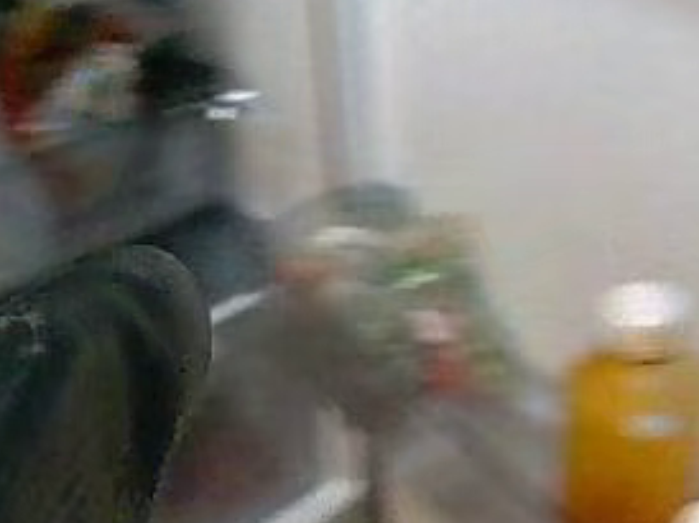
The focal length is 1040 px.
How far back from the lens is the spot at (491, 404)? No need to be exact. 60 cm
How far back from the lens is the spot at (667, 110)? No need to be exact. 44 cm
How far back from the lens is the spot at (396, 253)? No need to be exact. 62 cm
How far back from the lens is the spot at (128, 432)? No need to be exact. 9 cm
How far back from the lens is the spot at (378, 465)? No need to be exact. 87 cm
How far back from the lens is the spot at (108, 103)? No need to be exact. 77 cm
